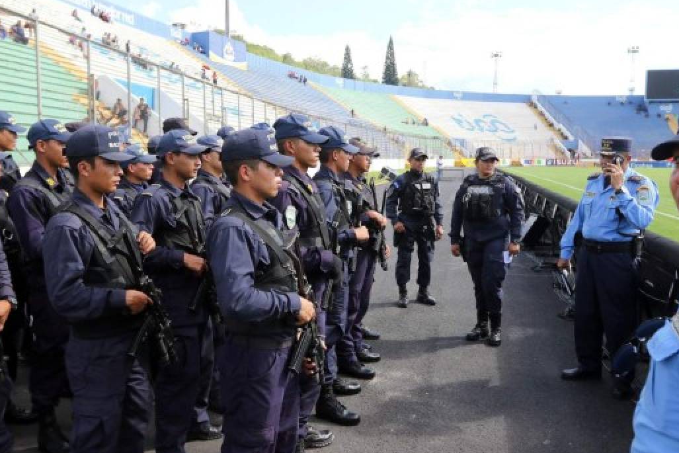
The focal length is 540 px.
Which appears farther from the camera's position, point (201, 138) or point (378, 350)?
point (378, 350)

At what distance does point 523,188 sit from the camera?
14681mm

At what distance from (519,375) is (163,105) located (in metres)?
11.4

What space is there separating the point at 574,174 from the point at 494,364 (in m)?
19.2

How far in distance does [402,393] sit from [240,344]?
2.48 meters

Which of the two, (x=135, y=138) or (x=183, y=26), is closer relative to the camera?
(x=135, y=138)

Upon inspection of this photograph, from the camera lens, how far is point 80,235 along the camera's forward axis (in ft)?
8.64

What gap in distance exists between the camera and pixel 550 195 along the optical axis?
9.88 m

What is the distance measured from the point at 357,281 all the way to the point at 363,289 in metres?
0.26

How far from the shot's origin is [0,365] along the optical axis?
3.09 m

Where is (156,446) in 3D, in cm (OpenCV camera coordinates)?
(-121, 145, 348)

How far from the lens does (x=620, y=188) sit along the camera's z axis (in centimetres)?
447

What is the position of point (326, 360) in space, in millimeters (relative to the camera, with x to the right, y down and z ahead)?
(-106, 1060, 4227)

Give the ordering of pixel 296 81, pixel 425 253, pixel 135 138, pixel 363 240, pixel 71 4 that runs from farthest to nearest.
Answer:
pixel 296 81
pixel 71 4
pixel 135 138
pixel 425 253
pixel 363 240

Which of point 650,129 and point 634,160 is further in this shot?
point 650,129

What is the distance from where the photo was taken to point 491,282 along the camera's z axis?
597 cm

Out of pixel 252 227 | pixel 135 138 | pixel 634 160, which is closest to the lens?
pixel 252 227

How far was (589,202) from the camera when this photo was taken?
4.83 metres

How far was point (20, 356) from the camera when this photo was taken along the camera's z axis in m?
5.37

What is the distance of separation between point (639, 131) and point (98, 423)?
66.6 m

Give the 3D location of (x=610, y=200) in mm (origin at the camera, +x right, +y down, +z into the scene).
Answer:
(2245, -214, 4549)

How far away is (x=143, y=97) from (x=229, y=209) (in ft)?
36.8

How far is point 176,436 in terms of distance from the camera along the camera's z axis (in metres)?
3.36
